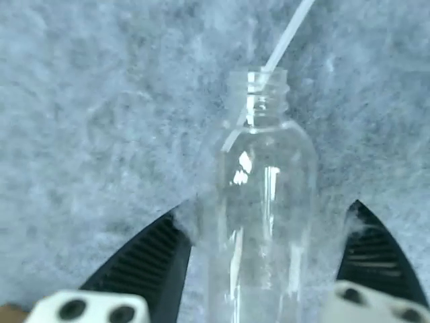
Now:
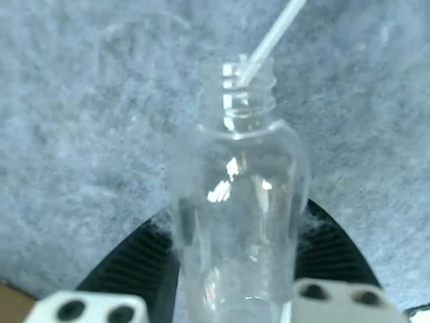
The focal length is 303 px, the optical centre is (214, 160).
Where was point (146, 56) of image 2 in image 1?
[124, 124]
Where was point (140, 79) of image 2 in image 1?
[123, 142]
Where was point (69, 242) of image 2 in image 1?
hidden
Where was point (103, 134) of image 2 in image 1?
[104, 189]
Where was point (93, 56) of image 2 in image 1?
[83, 131]
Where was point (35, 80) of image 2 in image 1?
[45, 156]
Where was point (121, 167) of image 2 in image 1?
[124, 214]
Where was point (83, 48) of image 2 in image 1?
[75, 127]
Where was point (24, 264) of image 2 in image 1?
hidden
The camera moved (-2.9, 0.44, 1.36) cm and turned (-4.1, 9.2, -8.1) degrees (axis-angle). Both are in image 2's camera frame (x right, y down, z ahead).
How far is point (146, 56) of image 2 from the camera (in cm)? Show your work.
In image 1: (124, 124)
Lens distortion: small
Corrected for the turn = (124, 124) rotated by (4.1, -9.2, 8.1) degrees = (75, 82)
Parallax in x = 75 - 146 = -71 px
Pixels from centre = 75 - 214 = -139 px
Depth = (focal length * move right - pixels from centre * move ahead) / parallax = (303 * (-2.9) - (-139) * 1.36) / (-71) = (-878.7 - (-189.04)) / (-71) = -689.66 / (-71) = 9.7 cm
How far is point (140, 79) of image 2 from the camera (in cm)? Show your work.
In image 1: (123, 142)
Lens distortion: small
Corrected for the turn = (123, 142) rotated by (4.1, -9.2, 8.1) degrees = (71, 101)
Parallax in x = 71 - 140 = -69 px
Pixels from centre = 71 - 214 = -143 px
Depth = (focal length * move right - pixels from centre * move ahead) / parallax = (303 * (-2.9) - (-143) * 1.36) / (-69) = (-878.7 - (-194.48)) / (-69) = -684.22 / (-69) = 9.9 cm
